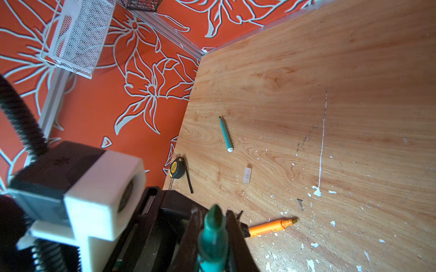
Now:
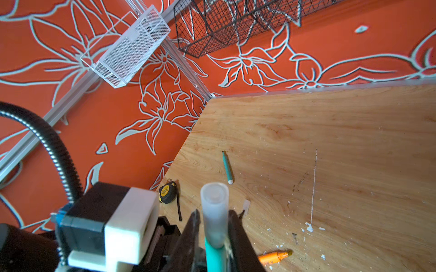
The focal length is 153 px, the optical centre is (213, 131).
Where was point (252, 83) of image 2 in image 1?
[242, 21]
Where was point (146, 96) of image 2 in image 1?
[130, 77]
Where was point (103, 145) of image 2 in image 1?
[105, 138]
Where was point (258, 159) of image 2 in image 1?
[257, 119]
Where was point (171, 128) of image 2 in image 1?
[167, 102]
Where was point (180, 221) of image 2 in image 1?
[192, 193]
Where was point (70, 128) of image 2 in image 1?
[67, 132]
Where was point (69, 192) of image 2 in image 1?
moved
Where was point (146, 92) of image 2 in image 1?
[127, 72]
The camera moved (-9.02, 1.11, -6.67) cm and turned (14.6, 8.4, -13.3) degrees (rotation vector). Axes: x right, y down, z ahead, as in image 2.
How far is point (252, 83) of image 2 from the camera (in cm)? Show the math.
Same point in image 1: (242, 21)
Lens distortion: small, but non-square pixels can throw off triangulation
Estimated depth ≈ 64.2 cm
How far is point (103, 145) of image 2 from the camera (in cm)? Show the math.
Same point in image 1: (105, 138)
Lens distortion: small
With the camera's turn undone = (105, 138) rotated by (-14.6, -8.4, 13.3) degrees = (61, 149)
Parallax in x = 61 - 103 = -42 px
Pixels from centre = 61 - 213 = -152 px
Depth = (focal length · move right - pixels from centre · move ahead) / parallax = (153 · (-9.02) - (-152) · (-6.67)) / (-42) = (-1380.06 - 1013.84) / (-42) = -2393.9 / (-42) = 57.0 cm
